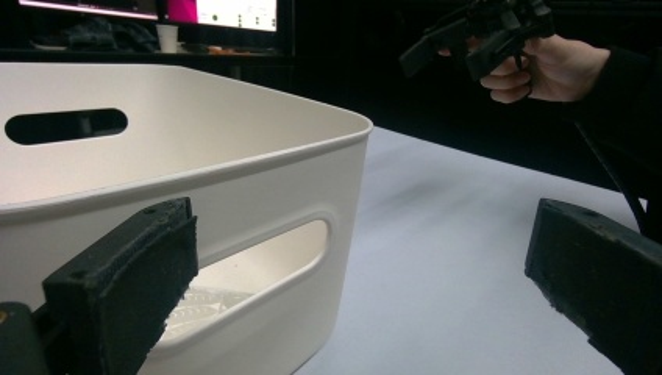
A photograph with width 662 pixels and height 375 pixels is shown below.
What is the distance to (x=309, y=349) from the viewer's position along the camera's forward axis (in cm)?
20.9

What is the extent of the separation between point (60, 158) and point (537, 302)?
1.392 ft

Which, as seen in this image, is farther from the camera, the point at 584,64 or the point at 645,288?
the point at 584,64

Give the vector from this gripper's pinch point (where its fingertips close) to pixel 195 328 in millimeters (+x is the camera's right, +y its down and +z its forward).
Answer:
(-61, 46, 14)

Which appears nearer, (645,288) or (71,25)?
(645,288)

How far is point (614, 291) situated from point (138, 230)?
90 mm

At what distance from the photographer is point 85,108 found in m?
0.29

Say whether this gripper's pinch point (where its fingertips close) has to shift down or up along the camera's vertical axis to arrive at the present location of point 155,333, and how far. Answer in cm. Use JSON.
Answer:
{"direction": "down", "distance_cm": 2.3}

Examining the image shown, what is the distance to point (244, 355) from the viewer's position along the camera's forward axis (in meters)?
0.16

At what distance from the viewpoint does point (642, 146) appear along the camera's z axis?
0.35 m

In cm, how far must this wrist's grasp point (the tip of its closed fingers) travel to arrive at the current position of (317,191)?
4.3

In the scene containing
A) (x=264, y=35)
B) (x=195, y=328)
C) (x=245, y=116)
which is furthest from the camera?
(x=264, y=35)

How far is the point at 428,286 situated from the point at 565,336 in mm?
104

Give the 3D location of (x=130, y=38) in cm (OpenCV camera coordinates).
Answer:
(-76.3, -56.8, 127.8)

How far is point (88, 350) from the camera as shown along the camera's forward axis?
2.01 inches

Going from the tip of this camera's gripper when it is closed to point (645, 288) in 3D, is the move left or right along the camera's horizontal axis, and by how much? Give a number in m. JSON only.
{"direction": "right", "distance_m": 0.049}

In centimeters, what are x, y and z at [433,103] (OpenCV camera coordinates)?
(29.0, -23.9, 96.2)

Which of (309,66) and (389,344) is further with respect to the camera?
(309,66)

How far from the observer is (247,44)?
153.2cm

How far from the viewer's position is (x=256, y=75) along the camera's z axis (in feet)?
4.47

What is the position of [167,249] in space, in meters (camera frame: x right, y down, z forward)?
(-0.034, 0.013, 0.071)

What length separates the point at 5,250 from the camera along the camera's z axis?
78 mm

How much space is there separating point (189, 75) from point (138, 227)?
0.913 ft

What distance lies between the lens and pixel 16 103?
259mm

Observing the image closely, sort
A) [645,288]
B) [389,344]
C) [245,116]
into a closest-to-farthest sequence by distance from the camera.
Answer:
[645,288]
[389,344]
[245,116]

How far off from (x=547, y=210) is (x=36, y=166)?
35.6 cm
